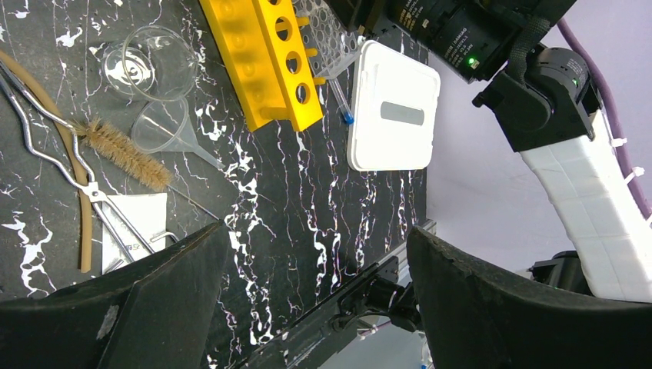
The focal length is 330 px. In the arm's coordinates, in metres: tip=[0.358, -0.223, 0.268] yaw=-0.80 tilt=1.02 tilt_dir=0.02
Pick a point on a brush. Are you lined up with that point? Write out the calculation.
Brush: at (104, 138)
Where the gripper would land if lowered straight down: (127, 170)
Error right in the image ≈ -0.016 m
Error up in the image ≈ 0.029 m
Image right, in the arm's axes = (cos(yaw), sin(yaw)) = (cos(-0.80), sin(-0.80)) = (0.697, -0.717)
Image up, in the arm's axes = (-sin(yaw), cos(yaw)) = (0.717, 0.697)
Move = error right × image right + error up × image up = -0.016 × (0.697, -0.717) + 0.029 × (0.717, 0.697) = (0.010, 0.032) m
New position = tip + move = (0.358, -0.223) + (0.010, 0.032) = (0.368, -0.191) m
Distance to move = √(0.010² + 0.032²) = 0.034 m
Lined up (within 0.02 m)? 0.034 ≥ 0.02, so no
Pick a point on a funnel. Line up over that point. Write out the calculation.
Funnel: at (161, 130)
Where the gripper would land if lowered straight down: (127, 170)
Error right in the image ≈ 0.041 m
Error up in the image ≈ 0.035 m
Image right, in the arm's axes = (cos(yaw), sin(yaw)) = (cos(-0.80), sin(-0.80)) = (0.697, -0.717)
Image up, in the arm's axes = (-sin(yaw), cos(yaw)) = (0.717, 0.697)
Move = error right × image right + error up × image up = 0.041 × (0.697, -0.717) + 0.035 × (0.717, 0.697) = (0.054, -0.005) m
New position = tip + move = (0.358, -0.223) + (0.054, -0.005) = (0.412, -0.228) m
Distance to move = √(0.054² + (-0.005)²) = 0.054 m
Lined up before the move (within 0.02 m)? 0.054 ≥ 0.02, so no
